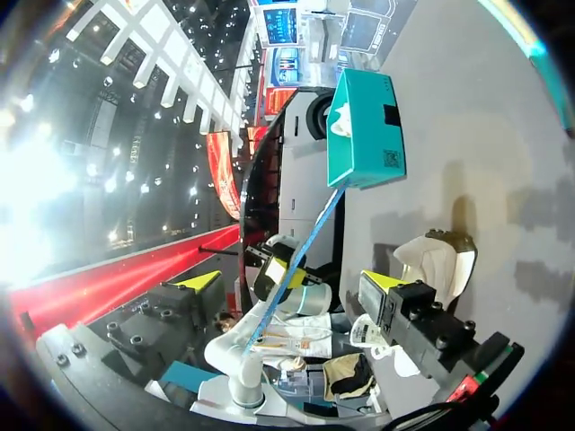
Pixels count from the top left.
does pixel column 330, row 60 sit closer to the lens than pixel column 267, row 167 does No
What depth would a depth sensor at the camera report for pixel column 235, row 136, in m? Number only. 6.79
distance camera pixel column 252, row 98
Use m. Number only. 6.75
